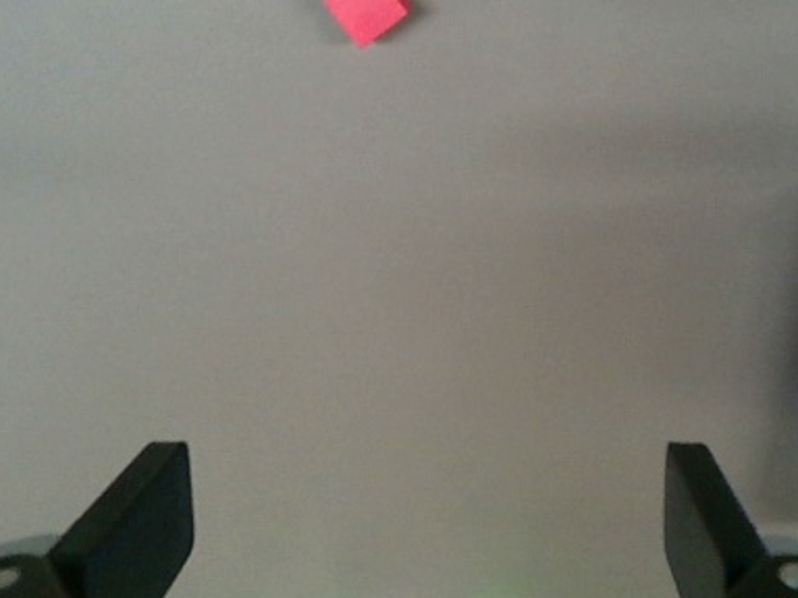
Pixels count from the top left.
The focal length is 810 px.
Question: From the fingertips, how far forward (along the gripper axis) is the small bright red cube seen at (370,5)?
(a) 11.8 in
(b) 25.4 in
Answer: (a)

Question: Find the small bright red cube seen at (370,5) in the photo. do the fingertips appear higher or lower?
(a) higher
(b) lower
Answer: (b)

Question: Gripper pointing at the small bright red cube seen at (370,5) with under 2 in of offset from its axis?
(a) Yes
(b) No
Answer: (b)

